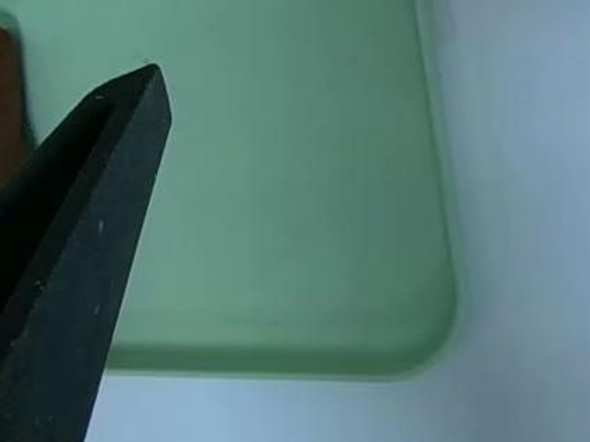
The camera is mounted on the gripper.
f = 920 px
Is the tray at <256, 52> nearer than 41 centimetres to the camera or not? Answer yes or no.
yes

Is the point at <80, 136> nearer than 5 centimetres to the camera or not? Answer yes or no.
no

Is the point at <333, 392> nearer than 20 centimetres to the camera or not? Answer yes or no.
no

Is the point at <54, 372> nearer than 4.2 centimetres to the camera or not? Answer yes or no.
no

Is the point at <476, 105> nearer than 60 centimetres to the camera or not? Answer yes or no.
yes

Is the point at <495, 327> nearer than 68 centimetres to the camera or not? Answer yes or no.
yes

